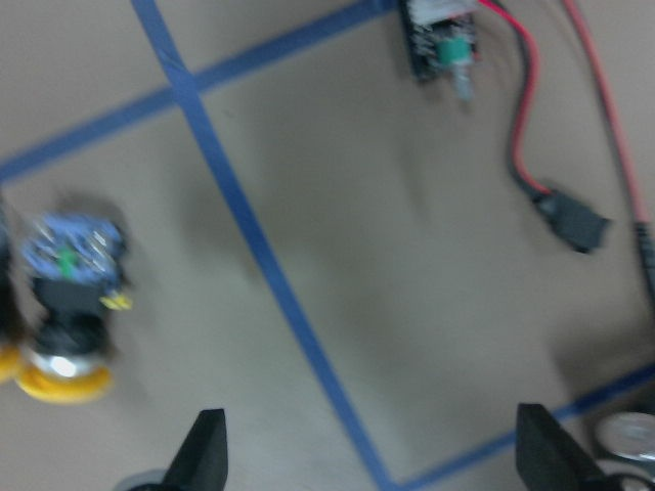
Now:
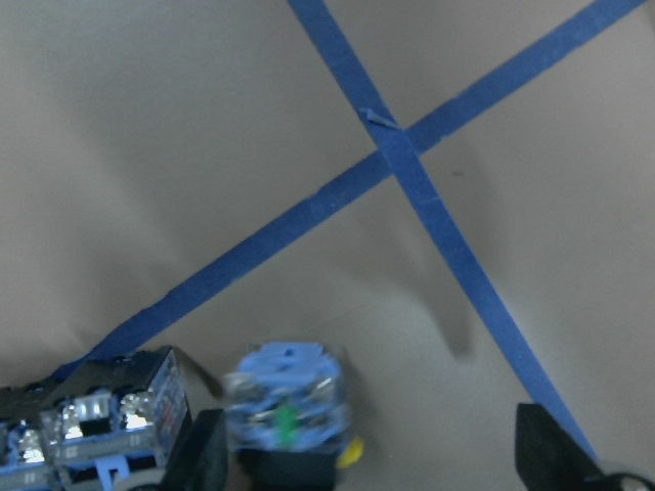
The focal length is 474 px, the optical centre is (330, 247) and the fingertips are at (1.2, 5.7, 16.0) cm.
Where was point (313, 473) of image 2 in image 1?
[85, 301]
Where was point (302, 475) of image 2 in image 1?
[77, 302]
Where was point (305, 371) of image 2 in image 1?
[89, 227]
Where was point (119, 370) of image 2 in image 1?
out of view
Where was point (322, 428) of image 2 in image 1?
[96, 269]
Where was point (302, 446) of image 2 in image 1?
[79, 280]
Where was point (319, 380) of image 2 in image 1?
[98, 234]
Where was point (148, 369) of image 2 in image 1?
out of view
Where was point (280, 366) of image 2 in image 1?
[72, 220]
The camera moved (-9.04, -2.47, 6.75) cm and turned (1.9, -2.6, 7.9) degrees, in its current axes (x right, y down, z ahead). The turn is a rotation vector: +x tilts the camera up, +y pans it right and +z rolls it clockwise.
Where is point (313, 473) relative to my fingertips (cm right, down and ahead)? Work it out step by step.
Match in image 1: (85, 301)
Lens distortion: small
Corrected for the turn = (85, 301) rotated by (-1.9, 2.6, -7.9) degrees = (121, 347)
Shift in x = 121 - 313 = -192 px
Pixels from centre = 121 - 330 = -209 px
Depth = (focal length * move right - pixels from centre * move ahead) / shift = (474 * (-9.04) - (-209) * 6.75) / (-192) = (-4284.96 - (-1410.75)) / (-192) = -2874.21 / (-192) = 15.0 cm
Right of the camera = (x - centre x) * depth / focal length = (313 - 330) * 15.0 / 474 = -0.5 cm
Down from the camera = (y - centre y) * depth / focal length = (473 - 247) * 15.0 / 474 = 7.2 cm
From the fingertips = (right, down, depth) - fingertips = (-0.5, 7.2, 15.0) - (1.2, 5.7, 16.0) = (-1.7, 1.5, -1.0) cm
Between the fingers? maybe
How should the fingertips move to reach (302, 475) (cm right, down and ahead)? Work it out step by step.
Match in image 1: (77, 302)
Lens distortion: small
Corrected for the turn = (77, 302) rotated by (-1.9, 2.6, -7.9) degrees = (113, 349)
Shift in x = 113 - 302 = -189 px
Pixels from centre = 113 - 330 = -217 px
Depth = (focal length * move right - pixels from centre * move ahead) / shift = (474 * (-9.04) - (-217) * 6.75) / (-189) = (-4284.96 - (-1464.75)) / (-189) = -2820.21 / (-189) = 14.9 cm
Right of the camera = (x - centre x) * depth / focal length = (302 - 330) * 14.9 / 474 = -0.9 cm
Down from the camera = (y - centre y) * depth / focal length = (475 - 247) * 14.9 / 474 = 7.2 cm
From the fingertips = (right, down, depth) - fingertips = (-0.9, 7.2, 14.9) - (1.2, 5.7, 16.0) = (-2.1, 1.5, -1.1) cm
Between the fingers? maybe
